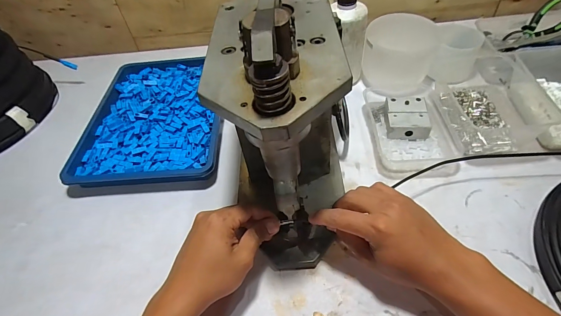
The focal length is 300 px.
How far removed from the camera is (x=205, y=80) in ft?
0.897

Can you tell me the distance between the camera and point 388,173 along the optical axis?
45.9 centimetres

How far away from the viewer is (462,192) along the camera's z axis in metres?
0.425

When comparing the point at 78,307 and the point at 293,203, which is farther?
the point at 78,307

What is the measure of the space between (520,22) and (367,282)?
570 millimetres

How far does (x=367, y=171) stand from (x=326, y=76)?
0.244m

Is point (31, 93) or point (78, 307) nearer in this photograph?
point (78, 307)

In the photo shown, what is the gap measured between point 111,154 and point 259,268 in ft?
1.063

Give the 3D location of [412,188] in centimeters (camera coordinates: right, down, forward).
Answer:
(19.1, 4.4, 44.1)

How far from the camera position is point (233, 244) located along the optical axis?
31.9cm

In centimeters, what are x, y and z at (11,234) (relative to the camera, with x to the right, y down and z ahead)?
(-38.5, 11.0, 43.6)

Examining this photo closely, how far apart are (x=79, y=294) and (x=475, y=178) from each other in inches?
21.62

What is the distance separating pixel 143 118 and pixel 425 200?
502mm

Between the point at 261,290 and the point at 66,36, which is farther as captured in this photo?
the point at 66,36

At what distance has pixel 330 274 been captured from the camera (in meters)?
0.369

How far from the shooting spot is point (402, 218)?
0.294m

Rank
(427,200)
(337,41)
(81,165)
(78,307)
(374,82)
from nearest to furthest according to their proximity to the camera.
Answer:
1. (337,41)
2. (78,307)
3. (427,200)
4. (81,165)
5. (374,82)

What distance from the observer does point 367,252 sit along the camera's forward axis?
32.0 centimetres

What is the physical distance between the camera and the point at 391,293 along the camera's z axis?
0.351 metres

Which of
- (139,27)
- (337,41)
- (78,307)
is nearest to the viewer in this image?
(337,41)

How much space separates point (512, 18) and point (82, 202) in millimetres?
834

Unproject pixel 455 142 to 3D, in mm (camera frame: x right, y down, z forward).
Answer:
(274, -24, 477)

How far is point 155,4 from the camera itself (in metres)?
0.785
